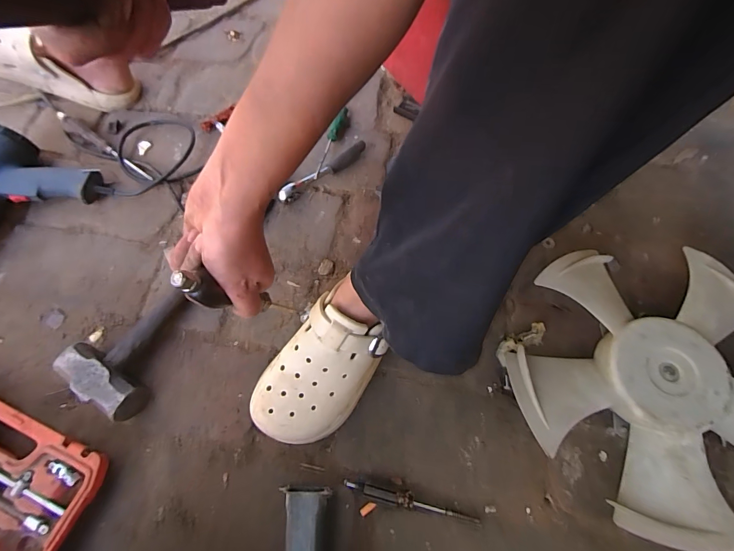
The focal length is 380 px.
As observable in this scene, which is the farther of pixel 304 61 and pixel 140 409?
pixel 140 409

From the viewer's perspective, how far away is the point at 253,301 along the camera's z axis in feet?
1.004

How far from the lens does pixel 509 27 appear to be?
0.121 m

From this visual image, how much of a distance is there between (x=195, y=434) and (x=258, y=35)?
0.682m

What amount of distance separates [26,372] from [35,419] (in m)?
0.080

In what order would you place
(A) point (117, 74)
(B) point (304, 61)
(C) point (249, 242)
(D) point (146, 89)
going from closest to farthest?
(B) point (304, 61) → (C) point (249, 242) → (A) point (117, 74) → (D) point (146, 89)

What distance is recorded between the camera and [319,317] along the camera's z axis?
397 millimetres

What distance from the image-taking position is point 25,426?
427 millimetres

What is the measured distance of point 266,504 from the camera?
16.44 inches

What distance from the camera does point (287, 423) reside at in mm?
393

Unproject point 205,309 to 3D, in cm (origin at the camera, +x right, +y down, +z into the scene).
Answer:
(-21.3, 4.5, 49.7)

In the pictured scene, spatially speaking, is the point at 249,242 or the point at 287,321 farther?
the point at 287,321

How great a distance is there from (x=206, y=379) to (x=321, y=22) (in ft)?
1.333

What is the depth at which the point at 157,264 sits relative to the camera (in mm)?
532

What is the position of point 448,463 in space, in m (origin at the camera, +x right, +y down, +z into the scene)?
(0.090, 0.209, 0.419)

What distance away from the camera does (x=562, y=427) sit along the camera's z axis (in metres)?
0.371

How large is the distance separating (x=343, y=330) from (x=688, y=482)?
13.76 inches

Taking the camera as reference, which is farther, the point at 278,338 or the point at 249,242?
the point at 278,338

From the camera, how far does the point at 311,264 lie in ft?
1.714

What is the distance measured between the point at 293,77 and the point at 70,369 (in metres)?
0.424

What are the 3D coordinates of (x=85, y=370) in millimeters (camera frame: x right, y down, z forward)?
(-328, 110, 438)

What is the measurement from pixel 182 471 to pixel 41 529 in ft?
0.457

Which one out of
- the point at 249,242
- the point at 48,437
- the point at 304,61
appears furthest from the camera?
the point at 48,437
